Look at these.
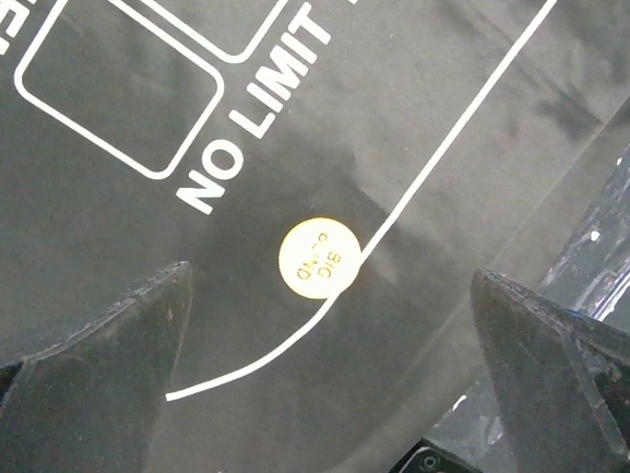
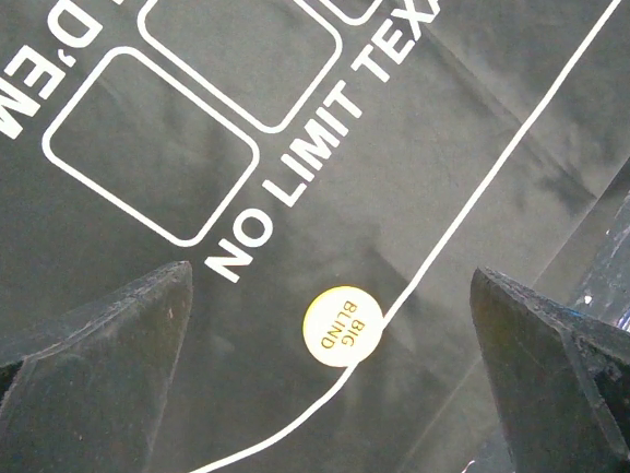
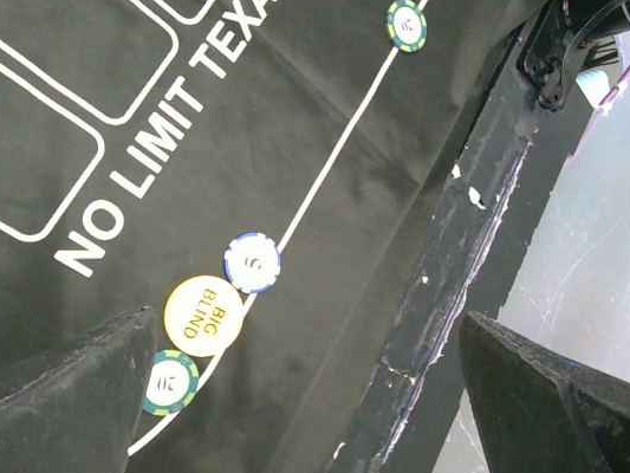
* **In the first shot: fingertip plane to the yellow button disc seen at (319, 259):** 8.7 cm.
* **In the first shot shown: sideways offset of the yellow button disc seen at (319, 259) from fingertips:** Left by 0.8 cm.
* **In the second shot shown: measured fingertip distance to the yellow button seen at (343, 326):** 15.3 cm.
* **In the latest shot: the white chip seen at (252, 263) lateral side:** Left.
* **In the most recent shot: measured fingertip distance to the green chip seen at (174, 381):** 19.2 cm.
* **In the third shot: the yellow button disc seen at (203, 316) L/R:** Left.
